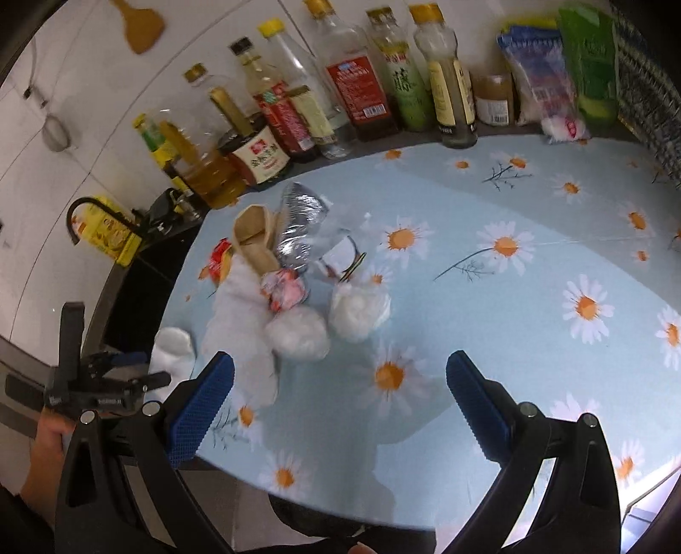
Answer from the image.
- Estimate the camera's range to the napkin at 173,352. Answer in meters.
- 0.295 m.
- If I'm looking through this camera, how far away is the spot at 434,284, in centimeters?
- 22.0 cm.
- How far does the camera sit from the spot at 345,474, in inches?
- 6.6 in.
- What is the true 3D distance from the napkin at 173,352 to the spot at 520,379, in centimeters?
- 38.9 cm.
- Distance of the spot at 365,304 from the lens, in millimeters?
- 186 mm.
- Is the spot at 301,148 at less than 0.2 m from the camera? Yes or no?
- No.
